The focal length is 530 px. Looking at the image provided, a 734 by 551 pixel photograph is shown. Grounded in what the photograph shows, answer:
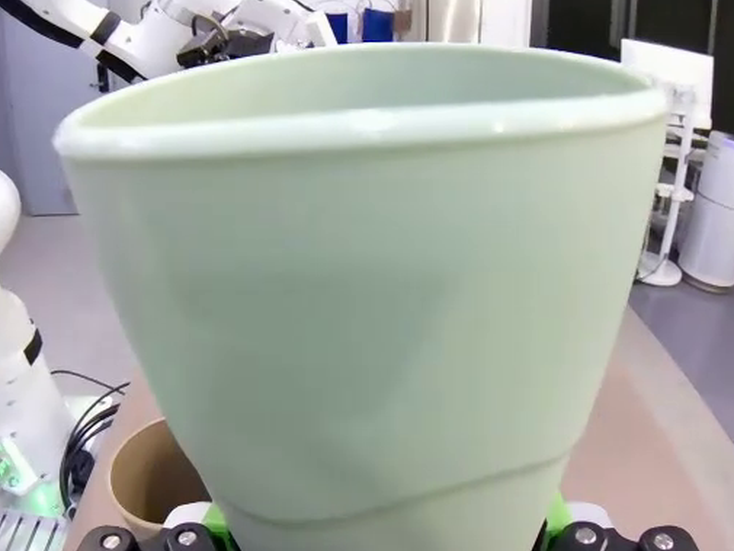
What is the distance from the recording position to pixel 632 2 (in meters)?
3.231

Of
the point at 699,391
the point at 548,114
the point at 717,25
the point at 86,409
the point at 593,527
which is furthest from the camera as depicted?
the point at 717,25

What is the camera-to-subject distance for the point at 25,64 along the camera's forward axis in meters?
2.735

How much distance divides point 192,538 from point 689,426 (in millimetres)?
1956

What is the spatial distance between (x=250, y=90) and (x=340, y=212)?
2.99 inches

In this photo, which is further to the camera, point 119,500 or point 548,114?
point 119,500

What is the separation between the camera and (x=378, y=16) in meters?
2.977

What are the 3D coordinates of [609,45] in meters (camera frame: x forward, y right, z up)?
(3.404, 1.793, 1.727)

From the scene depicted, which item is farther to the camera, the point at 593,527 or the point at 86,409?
the point at 86,409

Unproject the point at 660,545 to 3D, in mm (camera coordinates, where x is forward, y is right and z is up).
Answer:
(81, 56, -50)

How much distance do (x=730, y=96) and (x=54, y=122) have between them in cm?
503.4

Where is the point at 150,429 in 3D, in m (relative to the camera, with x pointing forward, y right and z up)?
(0.271, -0.122, -0.085)

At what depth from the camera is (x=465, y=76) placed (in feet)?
0.349

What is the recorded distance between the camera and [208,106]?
0.335 ft

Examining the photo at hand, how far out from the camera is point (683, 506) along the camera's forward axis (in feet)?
1.191

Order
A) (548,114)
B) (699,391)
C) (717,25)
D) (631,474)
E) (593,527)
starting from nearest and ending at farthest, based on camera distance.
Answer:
(548,114), (593,527), (631,474), (699,391), (717,25)

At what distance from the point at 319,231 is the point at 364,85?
8.0 centimetres

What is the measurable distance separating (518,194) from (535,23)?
3933mm

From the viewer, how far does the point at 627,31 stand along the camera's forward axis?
3.344 m

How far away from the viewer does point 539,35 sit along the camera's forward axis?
3.379 meters

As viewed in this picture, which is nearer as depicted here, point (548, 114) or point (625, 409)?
point (548, 114)

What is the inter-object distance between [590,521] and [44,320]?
2.460 meters

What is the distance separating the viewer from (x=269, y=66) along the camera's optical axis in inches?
4.36
